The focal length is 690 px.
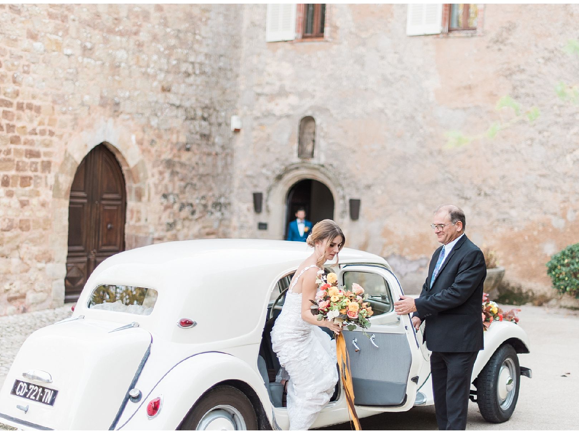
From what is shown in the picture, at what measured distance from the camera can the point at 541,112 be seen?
11.8 metres

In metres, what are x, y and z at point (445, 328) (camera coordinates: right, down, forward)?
(0.96, 0.69, 4.29)

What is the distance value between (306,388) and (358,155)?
9.24m

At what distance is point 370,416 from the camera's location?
5.33 meters

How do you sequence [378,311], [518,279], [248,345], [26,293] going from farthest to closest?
[518,279]
[26,293]
[378,311]
[248,345]

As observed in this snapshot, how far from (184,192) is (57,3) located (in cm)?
395

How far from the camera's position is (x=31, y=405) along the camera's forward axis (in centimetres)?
360

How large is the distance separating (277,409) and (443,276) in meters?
1.32

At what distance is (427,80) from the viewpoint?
1261cm

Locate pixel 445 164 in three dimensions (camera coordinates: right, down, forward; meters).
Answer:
(2.80, -0.95, 12.46)

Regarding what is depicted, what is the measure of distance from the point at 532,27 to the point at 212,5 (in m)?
5.71

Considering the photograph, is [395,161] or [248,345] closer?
[248,345]

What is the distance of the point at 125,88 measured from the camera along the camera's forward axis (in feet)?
37.0

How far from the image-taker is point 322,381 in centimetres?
421

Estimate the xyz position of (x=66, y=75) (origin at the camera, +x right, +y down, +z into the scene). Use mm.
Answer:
(-3341, -2125, 10347)

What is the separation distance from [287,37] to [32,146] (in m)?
5.65

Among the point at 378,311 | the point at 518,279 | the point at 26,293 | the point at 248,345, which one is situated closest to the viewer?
the point at 248,345

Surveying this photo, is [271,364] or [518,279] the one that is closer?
[271,364]

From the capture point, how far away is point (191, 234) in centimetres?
1280

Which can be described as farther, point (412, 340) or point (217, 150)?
point (217, 150)

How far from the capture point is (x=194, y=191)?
12.9 metres

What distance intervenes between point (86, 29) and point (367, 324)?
26.7ft

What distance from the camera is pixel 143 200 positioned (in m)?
11.8
